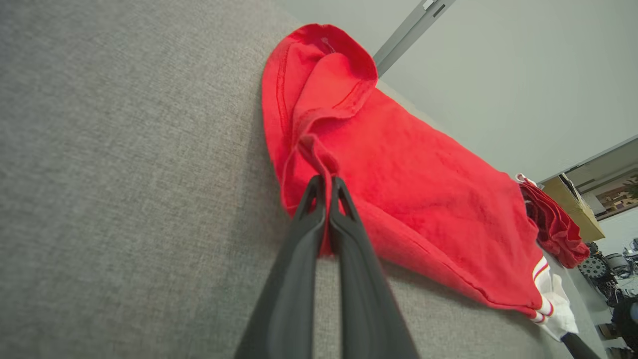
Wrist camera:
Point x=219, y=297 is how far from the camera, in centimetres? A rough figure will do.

about 10 cm

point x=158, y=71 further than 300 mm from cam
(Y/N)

N

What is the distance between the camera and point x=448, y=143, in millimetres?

about 238 mm

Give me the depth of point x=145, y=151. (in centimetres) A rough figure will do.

about 11 cm

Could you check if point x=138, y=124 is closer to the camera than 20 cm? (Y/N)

Y

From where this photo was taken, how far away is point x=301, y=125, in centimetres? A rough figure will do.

about 15 cm

